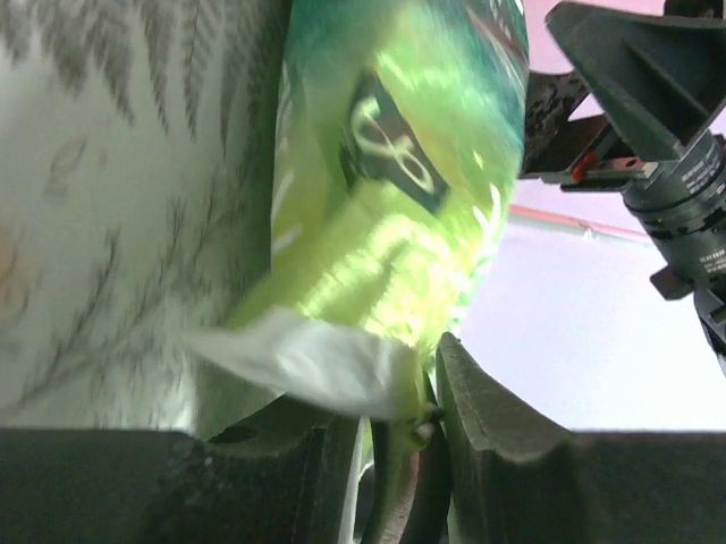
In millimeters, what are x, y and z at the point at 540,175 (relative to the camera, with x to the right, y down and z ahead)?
(108, -59, 287)

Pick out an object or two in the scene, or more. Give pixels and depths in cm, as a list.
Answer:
- bag (398,170): 11.0 cm

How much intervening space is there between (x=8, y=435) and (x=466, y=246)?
0.097 metres

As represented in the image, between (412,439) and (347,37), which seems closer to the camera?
(412,439)

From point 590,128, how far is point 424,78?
200mm

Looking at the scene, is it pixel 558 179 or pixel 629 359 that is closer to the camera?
pixel 558 179

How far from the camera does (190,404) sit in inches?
5.67

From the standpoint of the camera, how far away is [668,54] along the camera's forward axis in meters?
0.199

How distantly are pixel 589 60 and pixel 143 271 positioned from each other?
0.184 metres

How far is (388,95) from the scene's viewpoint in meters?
0.114

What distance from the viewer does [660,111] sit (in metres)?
0.200

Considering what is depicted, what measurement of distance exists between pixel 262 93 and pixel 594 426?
74.0 cm

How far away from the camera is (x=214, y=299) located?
0.151m

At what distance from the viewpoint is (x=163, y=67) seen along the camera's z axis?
10.9 centimetres

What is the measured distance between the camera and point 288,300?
0.090 meters

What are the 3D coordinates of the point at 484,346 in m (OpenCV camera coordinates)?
(0.183, 0.111, 0.712)

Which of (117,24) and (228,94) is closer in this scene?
(117,24)

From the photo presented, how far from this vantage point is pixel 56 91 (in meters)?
0.081
